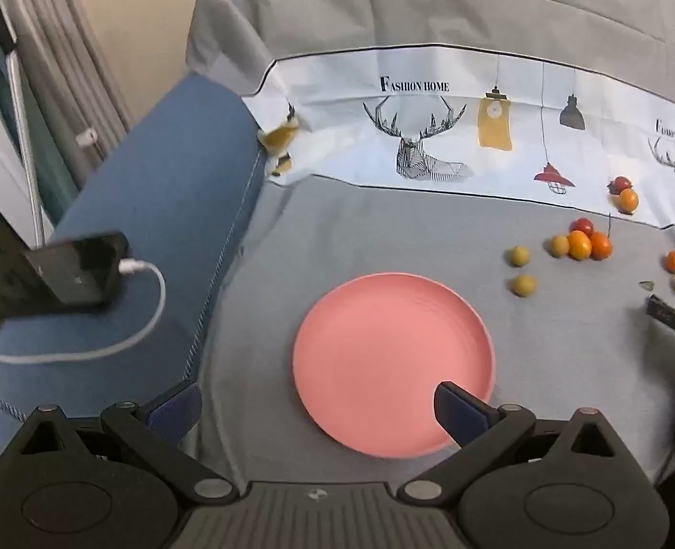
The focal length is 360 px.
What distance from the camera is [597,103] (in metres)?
0.495

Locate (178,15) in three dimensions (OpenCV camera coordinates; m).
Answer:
(-0.361, -0.620, 0.616)

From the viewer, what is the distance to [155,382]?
0.882 ft

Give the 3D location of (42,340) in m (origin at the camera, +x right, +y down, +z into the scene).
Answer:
(-0.241, 0.050, 0.215)

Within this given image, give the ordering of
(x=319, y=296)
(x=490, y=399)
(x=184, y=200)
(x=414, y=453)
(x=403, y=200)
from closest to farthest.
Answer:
(x=414, y=453) < (x=490, y=399) < (x=184, y=200) < (x=319, y=296) < (x=403, y=200)

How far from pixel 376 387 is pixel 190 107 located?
46.0cm

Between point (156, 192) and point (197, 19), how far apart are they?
403 millimetres

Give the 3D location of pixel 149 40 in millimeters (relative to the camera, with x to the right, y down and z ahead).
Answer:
(-458, -599, 665)

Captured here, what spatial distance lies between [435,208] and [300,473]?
15.10 inches

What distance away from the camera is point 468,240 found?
454mm

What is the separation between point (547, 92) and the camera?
0.515 m

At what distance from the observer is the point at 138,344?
0.255 metres

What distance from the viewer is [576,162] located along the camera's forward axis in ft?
1.720

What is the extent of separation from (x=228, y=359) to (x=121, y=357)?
0.126 m

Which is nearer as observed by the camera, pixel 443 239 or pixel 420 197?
pixel 443 239

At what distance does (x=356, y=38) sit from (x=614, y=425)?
0.658 meters

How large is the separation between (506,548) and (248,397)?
12.77 inches

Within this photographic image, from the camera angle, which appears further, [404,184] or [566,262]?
[404,184]

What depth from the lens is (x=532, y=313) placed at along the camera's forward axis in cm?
37.6

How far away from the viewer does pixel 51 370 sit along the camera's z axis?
0.204 meters

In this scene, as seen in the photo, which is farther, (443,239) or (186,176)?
(443,239)

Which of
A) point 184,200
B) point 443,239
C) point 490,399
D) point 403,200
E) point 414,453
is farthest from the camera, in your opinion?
point 403,200

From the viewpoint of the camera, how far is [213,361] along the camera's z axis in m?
0.345
